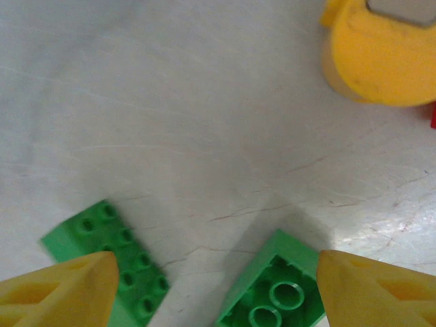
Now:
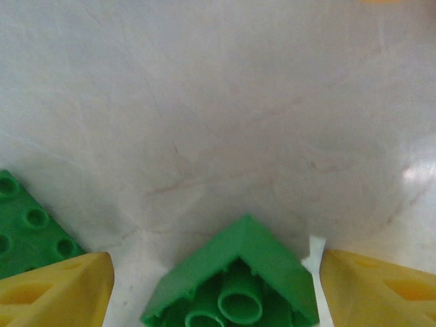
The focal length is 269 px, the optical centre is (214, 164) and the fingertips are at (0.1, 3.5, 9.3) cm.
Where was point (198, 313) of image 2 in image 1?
[258, 307]
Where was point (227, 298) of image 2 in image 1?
[277, 289]
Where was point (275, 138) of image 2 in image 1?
[305, 183]
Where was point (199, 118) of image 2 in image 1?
[253, 168]
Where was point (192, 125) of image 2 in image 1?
[247, 173]
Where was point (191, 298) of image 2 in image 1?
[251, 293]
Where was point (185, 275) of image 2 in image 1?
[243, 278]
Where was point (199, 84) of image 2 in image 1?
[254, 146]
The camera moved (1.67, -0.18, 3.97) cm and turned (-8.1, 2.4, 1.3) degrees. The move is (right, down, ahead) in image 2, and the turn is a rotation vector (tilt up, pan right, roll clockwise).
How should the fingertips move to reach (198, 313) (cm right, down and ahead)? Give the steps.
In image 1: (258, 307)
Lens distortion: small
Corrected for the turn = (258, 307) rotated by (8.1, -2.4, -1.3) degrees = (247, 260)
Parallax in y = 260 − 313 = -53 px
Pixels from centre = 260 − 164 = 96 px
Depth = (focal length × move down − pixels from centre × move ahead) / parallax = (269 × (-0.18) − 96 × 3.97) / (-53) = (-48.42 − 381.12) / (-53) = -429.54 / (-53) = 8.1 cm
Right of the camera = (x − centre x) × depth / focal length = (198 − 214) × 8.1 / 269 = -0.5 cm
Down from the camera = (y − centre y) × depth / focal length = (313 − 164) × 8.1 / 269 = 4.5 cm
From the fingertips = (right, down, depth) − fingertips = (-0.5, 4.5, 8.1) − (0.1, 3.5, 9.3) = (-0.6, 1.0, -1.2) cm
If I closed now, would that point be between the fingertips? yes
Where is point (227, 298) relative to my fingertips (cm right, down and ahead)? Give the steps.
In image 1: (277, 289)
Lens distortion: small
Corrected for the turn = (277, 289) rotated by (8.1, -2.4, -1.3) degrees = (264, 243)
Parallax in y = 243 − 298 = -55 px
Pixels from centre = 243 − 164 = 79 px
Depth = (focal length × move down − pixels from centre × move ahead) / parallax = (269 × (-0.18) − 79 × 3.97) / (-55) = (-48.42 − 313.63) / (-55) = -362.05 / (-55) = 6.6 cm
Right of the camera = (x − centre x) × depth / focal length = (227 − 214) × 6.6 / 269 = 0.3 cm
Down from the camera = (y − centre y) × depth / focal length = (298 − 164) × 6.6 / 269 = 3.3 cm
From the fingertips = (right, down, depth) − fingertips = (0.3, 3.3, 6.6) − (0.1, 3.5, 9.3) = (0.2, -0.2, -2.7) cm
If I closed now, would that point be between the fingertips? maybe
